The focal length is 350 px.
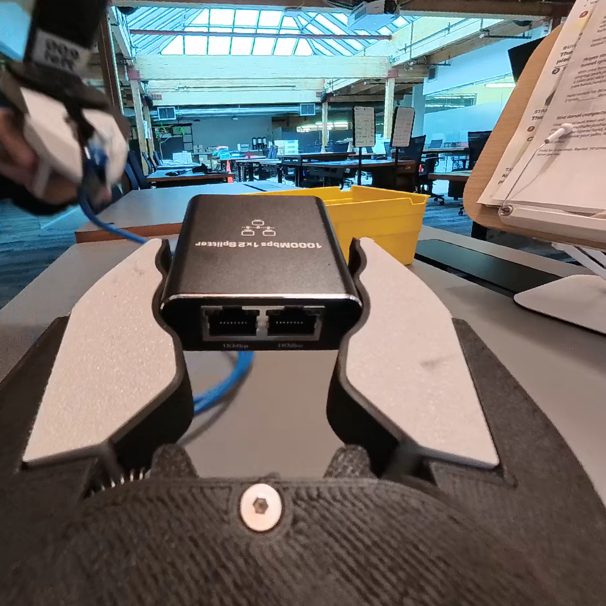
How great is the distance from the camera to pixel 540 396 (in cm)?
27.5

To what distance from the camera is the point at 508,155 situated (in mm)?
383

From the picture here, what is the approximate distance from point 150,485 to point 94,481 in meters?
0.01

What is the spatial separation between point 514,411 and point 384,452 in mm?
26

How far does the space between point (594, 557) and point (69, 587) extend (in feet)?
0.23

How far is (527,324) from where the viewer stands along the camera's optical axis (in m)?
0.38

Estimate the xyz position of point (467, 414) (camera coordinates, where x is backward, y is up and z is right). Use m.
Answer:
(-0.074, -0.020, 0.030)

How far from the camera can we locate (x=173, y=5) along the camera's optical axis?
406.8 cm

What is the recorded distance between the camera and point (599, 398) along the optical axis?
0.904ft

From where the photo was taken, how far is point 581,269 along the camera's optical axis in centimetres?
52.1

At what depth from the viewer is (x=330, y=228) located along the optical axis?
121 millimetres

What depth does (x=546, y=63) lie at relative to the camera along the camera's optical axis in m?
0.38

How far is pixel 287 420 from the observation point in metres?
0.24

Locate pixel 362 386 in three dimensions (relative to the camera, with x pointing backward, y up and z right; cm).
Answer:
(-7.6, -1.6, 1.1)

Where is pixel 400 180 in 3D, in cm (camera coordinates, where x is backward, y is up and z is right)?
(-377.4, 134.7, 100.2)
